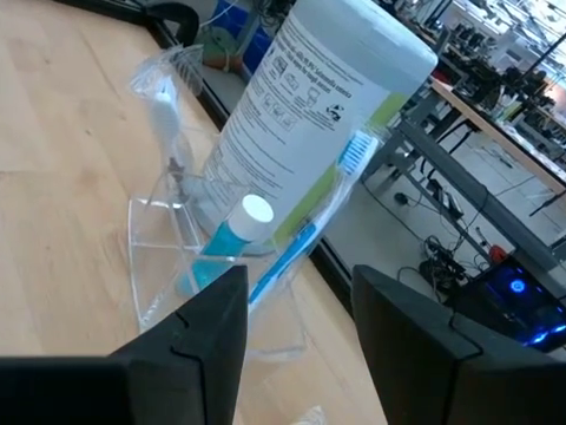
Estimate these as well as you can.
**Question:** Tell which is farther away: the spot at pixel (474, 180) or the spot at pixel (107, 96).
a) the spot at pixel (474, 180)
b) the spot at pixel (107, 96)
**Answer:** a

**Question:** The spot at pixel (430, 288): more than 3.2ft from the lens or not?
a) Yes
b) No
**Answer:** a

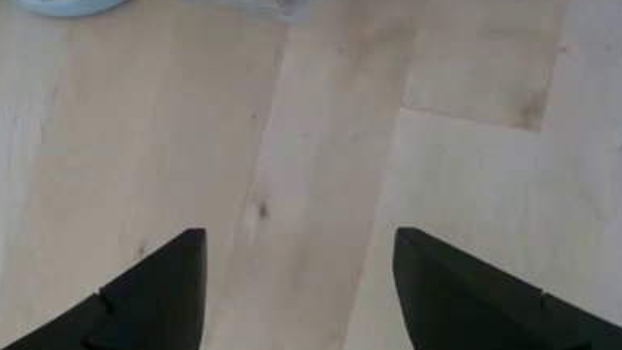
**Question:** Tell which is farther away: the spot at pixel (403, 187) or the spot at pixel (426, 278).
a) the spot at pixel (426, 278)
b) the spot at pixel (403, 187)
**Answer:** b

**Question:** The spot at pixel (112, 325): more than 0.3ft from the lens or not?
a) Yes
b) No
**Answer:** b

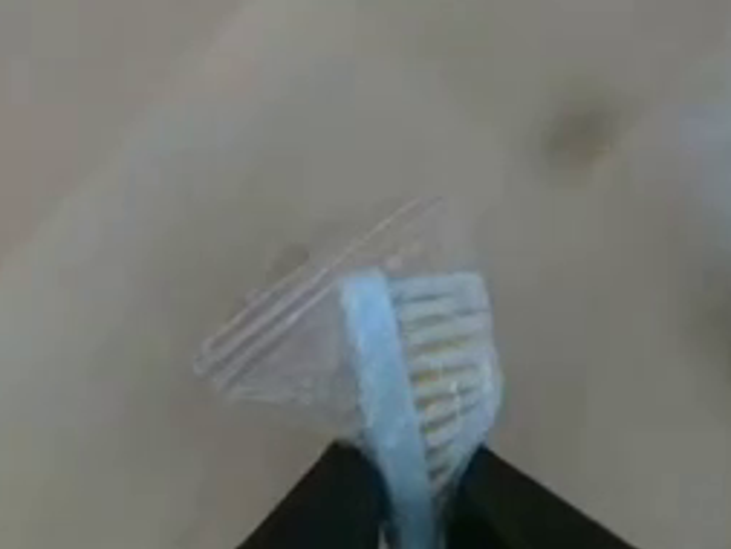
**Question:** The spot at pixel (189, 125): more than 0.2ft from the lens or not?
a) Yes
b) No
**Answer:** a

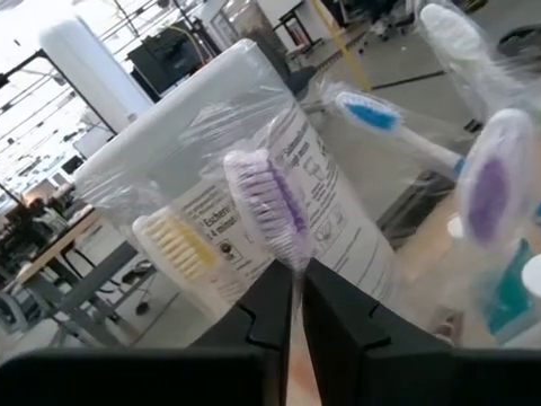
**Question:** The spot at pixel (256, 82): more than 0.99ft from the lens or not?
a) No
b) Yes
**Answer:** a

